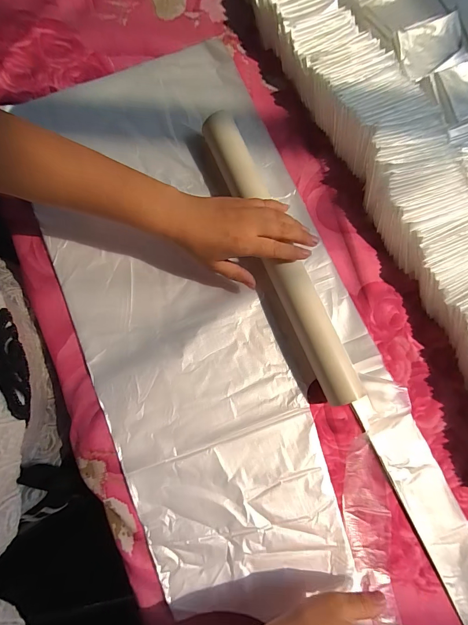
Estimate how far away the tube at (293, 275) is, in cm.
37.4
